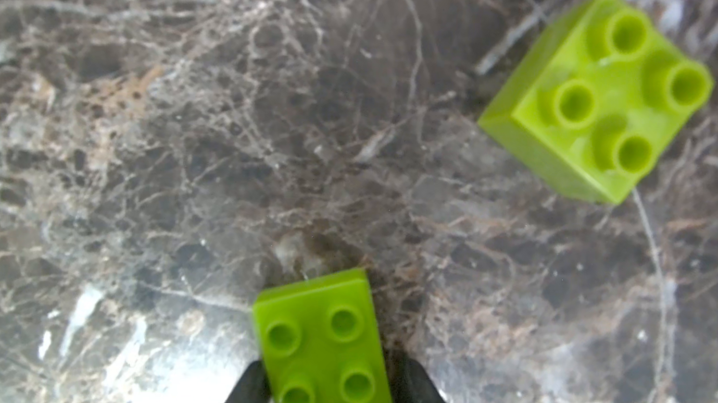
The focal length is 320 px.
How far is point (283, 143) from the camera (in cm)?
9.2
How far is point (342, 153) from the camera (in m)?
0.092
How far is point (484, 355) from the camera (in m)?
0.096
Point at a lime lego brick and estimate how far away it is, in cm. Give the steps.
Location: (312, 317)
Edges: (272, 389), (384, 367)
Apparent size = √((384 - 272)² + (389 - 367)²) = 114 px
True size ≈ 3.0 cm
Depth = focal length × true size / apparent size = 320 × 3.0 / 114 = 8.4 cm
